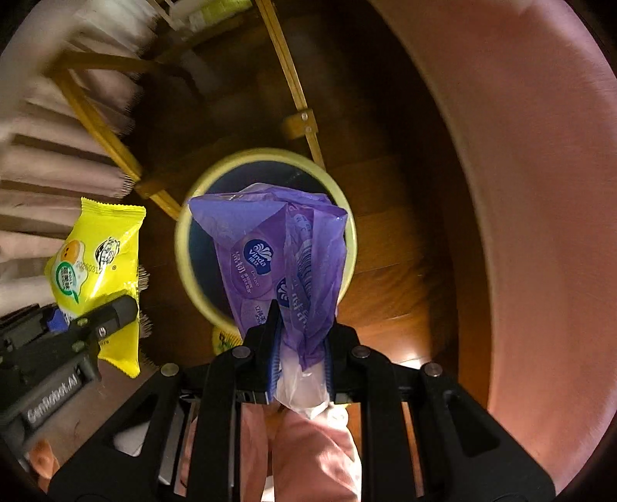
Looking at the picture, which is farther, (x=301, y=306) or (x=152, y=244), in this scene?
(x=152, y=244)

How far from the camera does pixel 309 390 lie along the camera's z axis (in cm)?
10.0

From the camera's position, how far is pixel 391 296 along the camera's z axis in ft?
1.762

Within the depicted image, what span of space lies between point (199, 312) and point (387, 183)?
60.6 cm

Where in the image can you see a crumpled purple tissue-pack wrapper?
[270,247]

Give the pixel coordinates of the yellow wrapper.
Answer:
(93,263)

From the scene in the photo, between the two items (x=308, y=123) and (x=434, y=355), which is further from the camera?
(x=434, y=355)

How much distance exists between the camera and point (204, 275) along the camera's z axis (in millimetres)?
332

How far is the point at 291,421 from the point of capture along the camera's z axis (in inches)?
14.06

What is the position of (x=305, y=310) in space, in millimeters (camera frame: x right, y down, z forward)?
(0, 28, 99)

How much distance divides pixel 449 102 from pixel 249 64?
62.1 centimetres

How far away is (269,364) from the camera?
7.5 centimetres

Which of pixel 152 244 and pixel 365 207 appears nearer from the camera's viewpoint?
pixel 365 207

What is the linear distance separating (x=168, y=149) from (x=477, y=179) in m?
0.739

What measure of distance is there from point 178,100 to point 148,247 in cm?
48.1

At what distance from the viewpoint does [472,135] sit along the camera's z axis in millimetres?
160

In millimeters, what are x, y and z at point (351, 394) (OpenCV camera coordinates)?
(15, 49, 66)

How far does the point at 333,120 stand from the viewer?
521 millimetres

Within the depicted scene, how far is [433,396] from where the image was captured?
54 millimetres
